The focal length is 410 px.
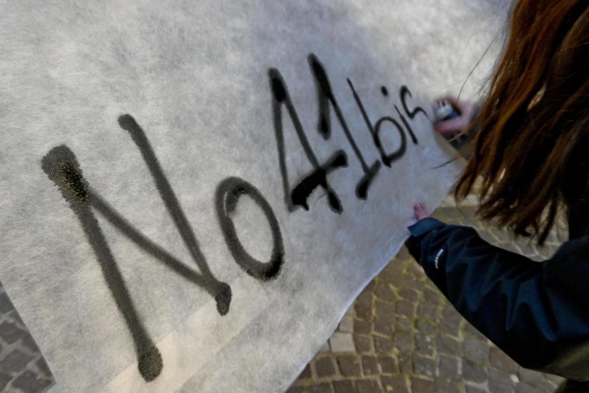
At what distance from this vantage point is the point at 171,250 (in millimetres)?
784

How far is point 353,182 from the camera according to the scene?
1.10 meters

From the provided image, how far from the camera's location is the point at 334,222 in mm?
1033

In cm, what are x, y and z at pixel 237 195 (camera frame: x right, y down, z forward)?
(-12, 0, 89)

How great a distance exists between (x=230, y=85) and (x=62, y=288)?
538 mm

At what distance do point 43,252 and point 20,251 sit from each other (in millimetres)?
31

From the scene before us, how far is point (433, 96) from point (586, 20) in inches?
33.6

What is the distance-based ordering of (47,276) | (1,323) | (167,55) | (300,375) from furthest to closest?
1. (300,375)
2. (1,323)
3. (167,55)
4. (47,276)

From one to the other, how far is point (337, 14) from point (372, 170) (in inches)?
18.8

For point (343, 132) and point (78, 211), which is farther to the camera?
point (343, 132)

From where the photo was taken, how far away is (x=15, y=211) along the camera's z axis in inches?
25.6

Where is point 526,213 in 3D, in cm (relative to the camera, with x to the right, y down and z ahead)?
(41, 3, 72)

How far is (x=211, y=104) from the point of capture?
0.90m

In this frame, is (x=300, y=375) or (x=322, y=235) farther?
(x=300, y=375)

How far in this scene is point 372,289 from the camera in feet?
5.03

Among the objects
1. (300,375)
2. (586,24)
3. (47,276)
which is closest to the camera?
(586,24)

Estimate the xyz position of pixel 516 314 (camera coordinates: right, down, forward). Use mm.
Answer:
(350, 185, 647)

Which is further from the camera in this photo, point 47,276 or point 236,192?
point 236,192

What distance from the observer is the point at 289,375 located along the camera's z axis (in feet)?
2.88

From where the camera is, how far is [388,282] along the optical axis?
1.55 m

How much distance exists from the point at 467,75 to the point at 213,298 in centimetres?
116

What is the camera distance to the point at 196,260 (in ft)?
2.65

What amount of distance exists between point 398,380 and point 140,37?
126 centimetres
